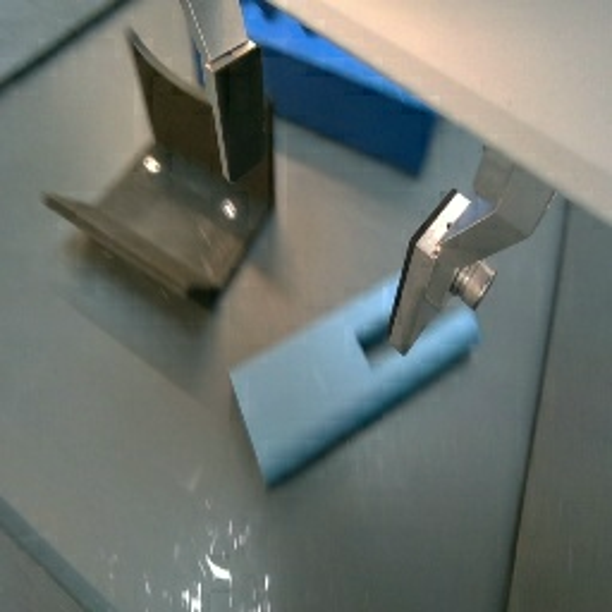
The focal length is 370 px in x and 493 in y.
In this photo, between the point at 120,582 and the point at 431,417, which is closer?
the point at 120,582

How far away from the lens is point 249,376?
214 millimetres

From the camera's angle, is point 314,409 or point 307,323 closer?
point 314,409

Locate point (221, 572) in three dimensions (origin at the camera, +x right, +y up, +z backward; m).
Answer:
(-0.040, -0.102, -0.188)

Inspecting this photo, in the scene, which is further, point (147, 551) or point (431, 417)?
point (431, 417)

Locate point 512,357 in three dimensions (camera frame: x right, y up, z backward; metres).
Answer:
(0.142, -0.026, -0.246)

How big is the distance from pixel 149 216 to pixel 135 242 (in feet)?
0.129

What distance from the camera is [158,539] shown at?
7.63 inches

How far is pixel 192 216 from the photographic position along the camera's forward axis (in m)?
0.283

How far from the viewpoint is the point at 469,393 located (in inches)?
9.23

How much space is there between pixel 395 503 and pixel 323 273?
12.5cm

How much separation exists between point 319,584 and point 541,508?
4.70 inches

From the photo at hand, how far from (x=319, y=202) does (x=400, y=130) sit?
7.9 centimetres

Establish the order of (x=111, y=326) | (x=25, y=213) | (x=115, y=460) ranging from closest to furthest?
(x=115, y=460), (x=111, y=326), (x=25, y=213)

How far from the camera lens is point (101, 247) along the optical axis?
27.7 centimetres

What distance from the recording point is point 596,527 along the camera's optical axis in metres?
0.173

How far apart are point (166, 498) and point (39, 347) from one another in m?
0.118

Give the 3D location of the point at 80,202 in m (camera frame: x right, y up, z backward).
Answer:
(-0.158, 0.056, -0.268)

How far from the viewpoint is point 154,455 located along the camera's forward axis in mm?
213

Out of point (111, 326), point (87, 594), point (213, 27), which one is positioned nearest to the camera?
point (213, 27)

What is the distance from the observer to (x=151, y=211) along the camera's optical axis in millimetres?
284

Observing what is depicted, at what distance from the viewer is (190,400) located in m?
0.227

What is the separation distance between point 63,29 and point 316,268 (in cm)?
34.5
